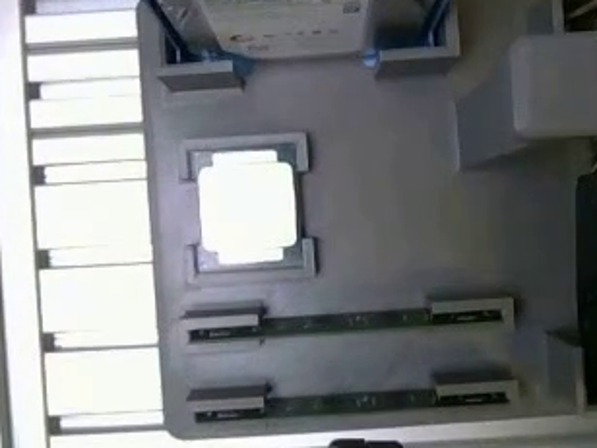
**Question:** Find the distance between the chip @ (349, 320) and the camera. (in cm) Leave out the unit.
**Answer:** 34.8

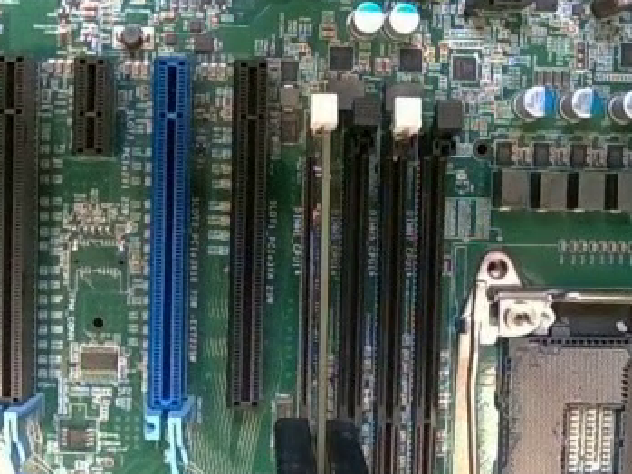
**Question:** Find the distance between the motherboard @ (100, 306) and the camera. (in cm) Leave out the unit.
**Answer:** 18.9

